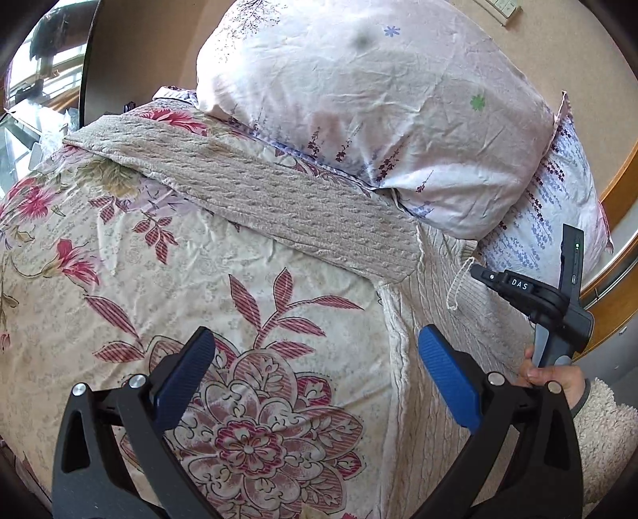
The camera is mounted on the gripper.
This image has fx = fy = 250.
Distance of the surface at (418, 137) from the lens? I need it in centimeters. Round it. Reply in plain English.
The surface at (418, 137) sits about 25 cm away.

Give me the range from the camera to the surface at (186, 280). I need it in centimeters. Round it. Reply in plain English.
Looks like 15 cm.

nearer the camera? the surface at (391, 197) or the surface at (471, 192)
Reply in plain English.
The surface at (471, 192) is closest.

